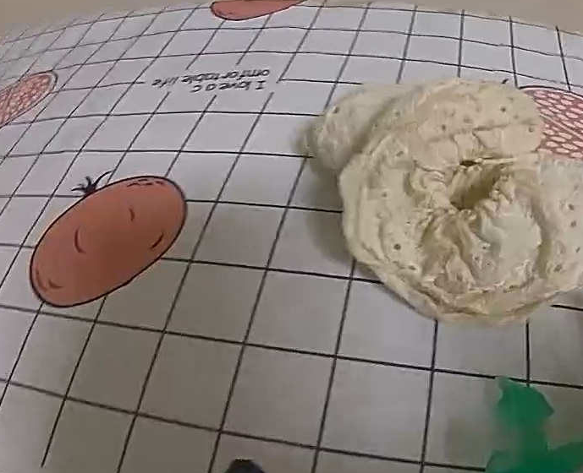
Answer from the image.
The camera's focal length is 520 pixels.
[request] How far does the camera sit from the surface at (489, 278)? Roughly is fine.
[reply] 14 cm.
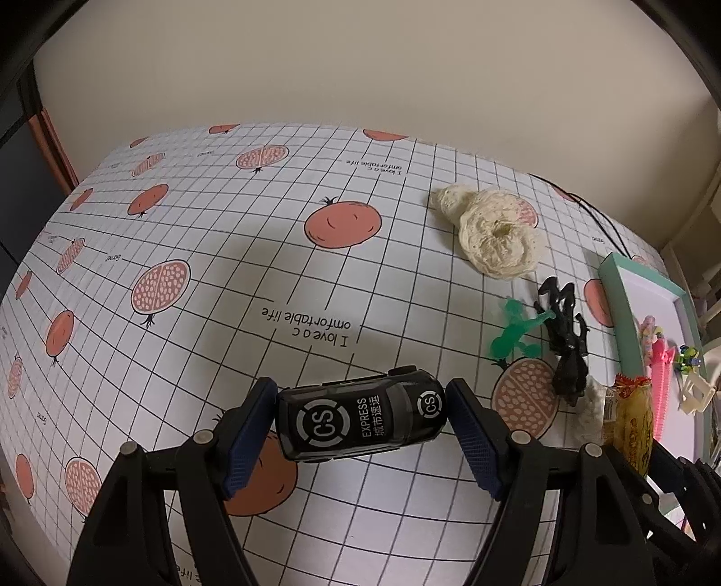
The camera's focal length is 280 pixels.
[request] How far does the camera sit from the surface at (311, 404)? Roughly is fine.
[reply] 9 cm.
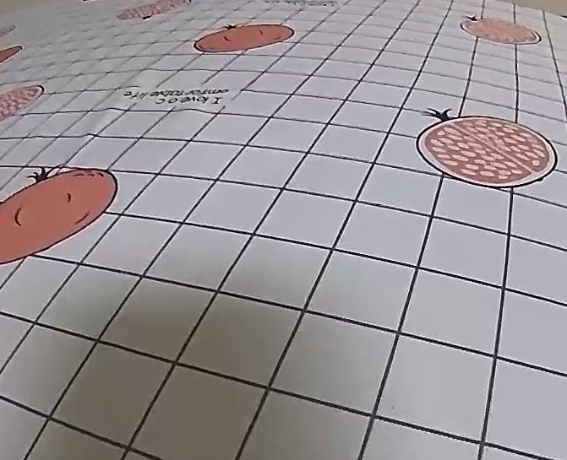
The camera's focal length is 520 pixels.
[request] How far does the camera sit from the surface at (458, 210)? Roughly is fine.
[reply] 19 cm.
